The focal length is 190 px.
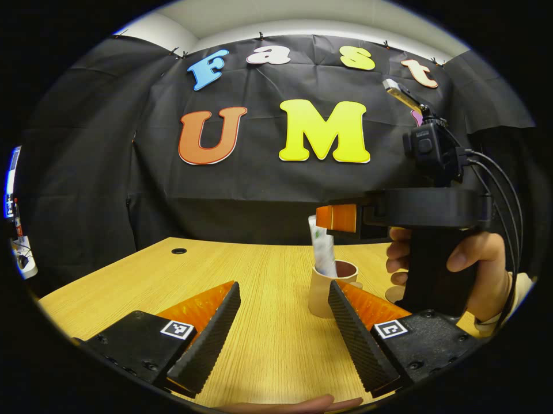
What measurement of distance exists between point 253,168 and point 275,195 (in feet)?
0.462

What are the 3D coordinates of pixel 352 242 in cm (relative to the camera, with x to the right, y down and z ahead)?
(29.9, 16.0, 66.6)

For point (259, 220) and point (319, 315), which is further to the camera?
point (259, 220)

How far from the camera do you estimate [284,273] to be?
0.409 meters

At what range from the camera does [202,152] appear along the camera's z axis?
65.8cm

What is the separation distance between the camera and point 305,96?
61.5 cm

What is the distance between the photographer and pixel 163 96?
1.984 feet

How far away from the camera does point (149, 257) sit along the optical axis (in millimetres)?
431

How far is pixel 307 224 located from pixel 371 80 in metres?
0.827

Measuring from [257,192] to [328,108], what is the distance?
1.533ft

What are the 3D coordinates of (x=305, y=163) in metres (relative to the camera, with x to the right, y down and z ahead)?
(0.103, -0.179, 0.635)

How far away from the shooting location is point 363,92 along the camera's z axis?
592 mm

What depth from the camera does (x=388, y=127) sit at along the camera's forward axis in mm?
594

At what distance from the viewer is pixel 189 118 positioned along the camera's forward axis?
2.150ft

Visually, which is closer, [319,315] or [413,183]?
[319,315]

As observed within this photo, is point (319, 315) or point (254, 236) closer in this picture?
point (319, 315)

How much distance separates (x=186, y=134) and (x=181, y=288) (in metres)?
0.668
